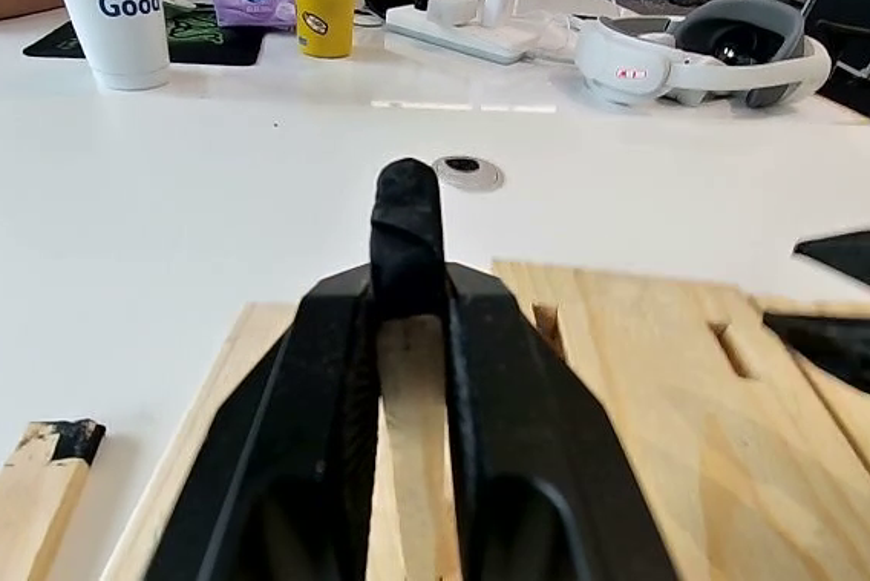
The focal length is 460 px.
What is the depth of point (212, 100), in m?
0.400
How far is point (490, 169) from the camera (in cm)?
34.9
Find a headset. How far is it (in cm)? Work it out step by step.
Pixel: (743, 45)
Opposite edges: (576, 52), (826, 52)
Apparent span = 826 - 576 = 250 px
Real span: about 28.1 cm
Depth = focal length * real span / apparent span = 460 * 28.1 / 250 = 51.7 cm
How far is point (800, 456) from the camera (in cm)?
16.6
